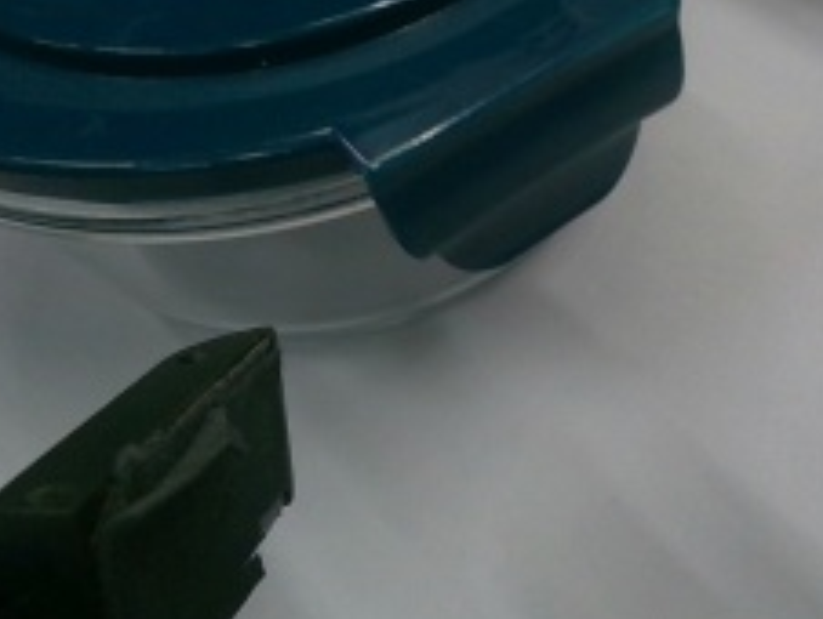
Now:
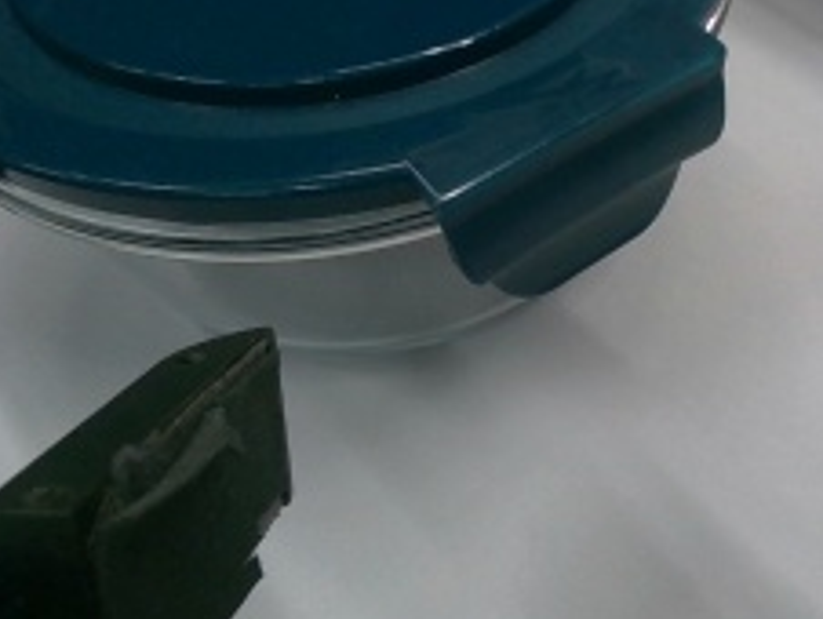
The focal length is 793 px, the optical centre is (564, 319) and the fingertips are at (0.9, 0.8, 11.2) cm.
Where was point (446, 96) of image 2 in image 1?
[383, 56]
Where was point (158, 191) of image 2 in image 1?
[86, 170]
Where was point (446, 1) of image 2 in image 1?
out of view
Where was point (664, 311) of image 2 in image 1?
[643, 287]
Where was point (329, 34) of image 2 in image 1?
[260, 0]
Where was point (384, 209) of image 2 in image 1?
[316, 185]
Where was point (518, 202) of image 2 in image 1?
[459, 172]
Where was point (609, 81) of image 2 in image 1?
[555, 35]
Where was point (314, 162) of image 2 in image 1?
[249, 131]
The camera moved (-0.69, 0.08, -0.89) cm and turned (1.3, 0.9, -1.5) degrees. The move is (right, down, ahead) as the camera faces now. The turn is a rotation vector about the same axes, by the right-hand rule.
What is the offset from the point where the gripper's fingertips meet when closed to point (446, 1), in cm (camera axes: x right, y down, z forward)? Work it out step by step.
Match in image 1: out of view, so can't triangulate
Estimated depth ≈ 12.5 cm
Right of the camera = (x − centre x) × depth / focal length = (446 − 564) × 12.5 / 793 = -1.9 cm
Down from the camera = (y − centre y) × depth / focal length = (1 − 319) × 12.5 / 793 = -5.0 cm
From the fingertips = (right, down, depth) − fingertips = (-1.9, -5.0, 12.5) − (0.9, 0.8, 11.2) = (-2.8, -5.8, 1.3) cm
Would the fingertips close on that exact spot? no
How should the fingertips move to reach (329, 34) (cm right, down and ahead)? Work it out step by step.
Match in image 1: (260, 0)
Lens distortion: small
With the camera's turn undone = (260, 0) rotated by (-1.3, -0.9, 1.5) degrees = (257, 11)
Shift in x = 257 − 329 = -72 px
Pixels from centre = 257 − 564 = -307 px
Depth = (focal length × move right − pixels from centre × move ahead) / shift = (793 × (-0.69) − (-307) × (-0.89)) / (-72) = (-547.17 − 273.23) / (-72) = -820.4 / (-72) = 11.4 cm
Right of the camera = (x − centre x) × depth / focal length = (329 − 564) × 11.4 / 793 = -3.4 cm
Down from the camera = (y − centre y) × depth / focal length = (34 − 319) × 11.4 / 793 = -4.1 cm
From the fingertips = (right, down, depth) − fingertips = (-3.4, -4.1, 11.4) − (0.9, 0.8, 11.2) = (-4.3, -4.9, 0.2) cm
Would the fingertips close on that exact spot? no
